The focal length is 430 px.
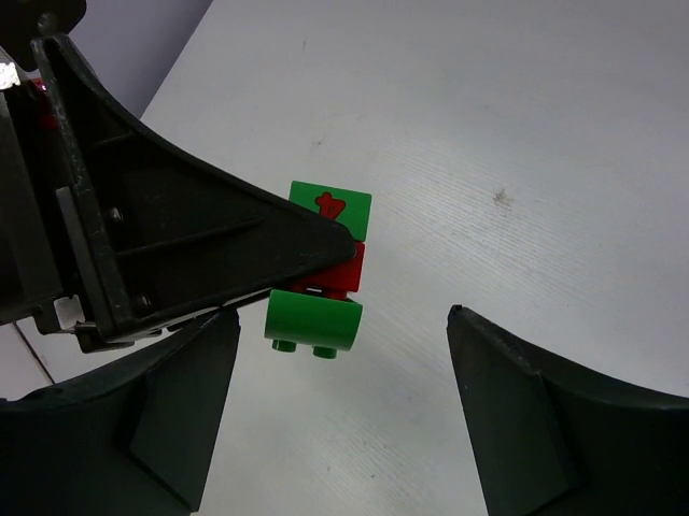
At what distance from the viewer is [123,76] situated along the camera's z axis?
1.892 feet

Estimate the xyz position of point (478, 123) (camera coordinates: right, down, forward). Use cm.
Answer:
(12.0, -11.7, 36.9)

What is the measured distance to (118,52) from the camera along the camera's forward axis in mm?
558

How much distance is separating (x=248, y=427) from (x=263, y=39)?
44.0cm

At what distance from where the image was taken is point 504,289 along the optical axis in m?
0.328

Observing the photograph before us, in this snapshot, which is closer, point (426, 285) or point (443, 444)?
point (443, 444)

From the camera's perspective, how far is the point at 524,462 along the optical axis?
86mm

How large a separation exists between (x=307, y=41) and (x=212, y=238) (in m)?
0.412

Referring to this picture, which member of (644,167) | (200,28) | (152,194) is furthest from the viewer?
(200,28)

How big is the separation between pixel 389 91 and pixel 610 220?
23.0 centimetres

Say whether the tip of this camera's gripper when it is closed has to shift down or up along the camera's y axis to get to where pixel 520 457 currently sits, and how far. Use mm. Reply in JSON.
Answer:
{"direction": "down", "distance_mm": 21}

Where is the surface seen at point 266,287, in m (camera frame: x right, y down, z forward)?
(-0.026, 0.011, 0.147)

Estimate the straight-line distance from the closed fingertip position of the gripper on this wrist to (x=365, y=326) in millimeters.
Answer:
224

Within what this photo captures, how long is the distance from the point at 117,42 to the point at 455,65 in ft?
1.453

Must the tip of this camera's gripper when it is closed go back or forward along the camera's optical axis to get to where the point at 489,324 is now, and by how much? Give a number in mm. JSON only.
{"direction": "back", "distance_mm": 28}

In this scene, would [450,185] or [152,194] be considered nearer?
[152,194]

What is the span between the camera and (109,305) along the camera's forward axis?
0.123 metres

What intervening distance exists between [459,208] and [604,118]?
0.128 m

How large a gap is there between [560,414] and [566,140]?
32.2 cm

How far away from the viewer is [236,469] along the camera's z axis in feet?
1.271

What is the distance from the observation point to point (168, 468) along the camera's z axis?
0.092 meters

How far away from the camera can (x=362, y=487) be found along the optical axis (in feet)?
1.104

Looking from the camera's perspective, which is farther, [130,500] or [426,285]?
[426,285]

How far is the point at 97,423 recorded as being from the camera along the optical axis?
0.067 metres

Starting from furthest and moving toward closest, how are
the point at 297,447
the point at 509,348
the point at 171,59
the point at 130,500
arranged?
the point at 171,59 > the point at 297,447 > the point at 509,348 > the point at 130,500

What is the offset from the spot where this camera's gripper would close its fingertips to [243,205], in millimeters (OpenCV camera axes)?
(-34, -39, 0)

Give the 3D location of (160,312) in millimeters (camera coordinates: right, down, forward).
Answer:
(-56, 17, 131)
